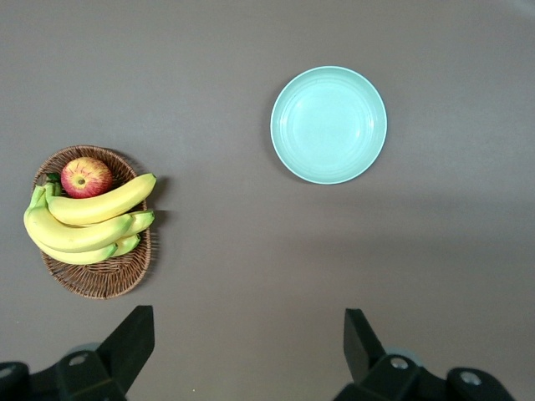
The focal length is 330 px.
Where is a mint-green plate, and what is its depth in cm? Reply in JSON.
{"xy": [329, 113], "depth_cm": 57.0}
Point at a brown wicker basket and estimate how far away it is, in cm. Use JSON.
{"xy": [112, 277], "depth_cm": 60.5}
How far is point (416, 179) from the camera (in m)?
0.586
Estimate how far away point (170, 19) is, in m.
0.555
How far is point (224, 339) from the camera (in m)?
0.632
